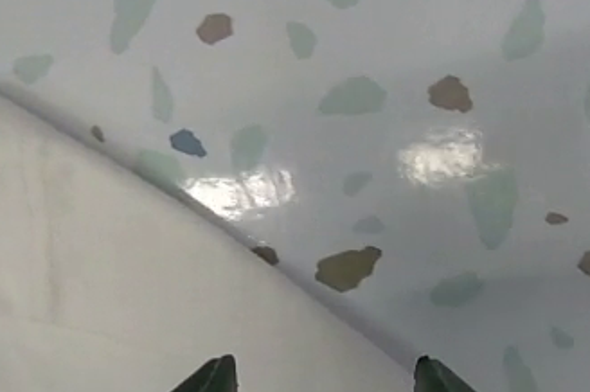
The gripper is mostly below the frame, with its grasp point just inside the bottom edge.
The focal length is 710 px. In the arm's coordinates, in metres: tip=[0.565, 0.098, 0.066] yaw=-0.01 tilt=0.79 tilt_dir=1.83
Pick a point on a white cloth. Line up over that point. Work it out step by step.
White cloth: at (17, 295)
Spot straight below the gripper: (370, 334)
Error right in the image ≈ -0.114 m
Error up in the image ≈ 0.007 m
Image right, in the arm's axes = (cos(yaw), sin(yaw)) = (cos(-0.01), sin(-0.01)) = (1.000, -0.010)
Image up, in the arm's axes = (-sin(yaw), cos(yaw)) = (0.010, 1.000)
Move = error right · image right + error up · image up = -0.114 · (1.000, -0.010) + 0.007 · (0.010, 1.000) = (-0.114, 0.008) m
New position = tip + move = (0.565, 0.098) + (-0.114, 0.008) = (0.451, 0.106) m
Distance to move = √((-0.114)² + 0.008²) = 0.114 m
Lined up before the move (within 0.02 m)? 0.114 ≥ 0.02, so no
